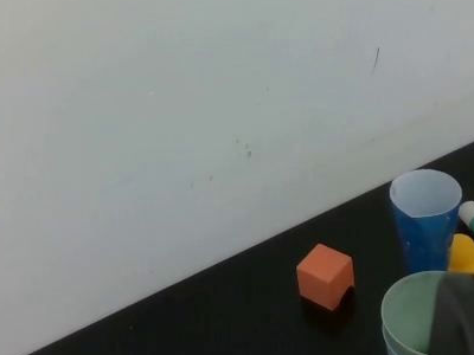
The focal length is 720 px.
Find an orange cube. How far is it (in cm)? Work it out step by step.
Location: (325, 270)
Edges: (313, 301), (338, 251)
Span in the image = √((338 - 313)² + (301 - 251)²) = 56 px
Physical span ≈ 5.1 cm
Distance from the camera = focal length × physical span / span in the image = 720 × 5.1 / 56 = 65.6 cm
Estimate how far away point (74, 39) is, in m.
0.558
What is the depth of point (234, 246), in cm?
74.1
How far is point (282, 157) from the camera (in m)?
0.715
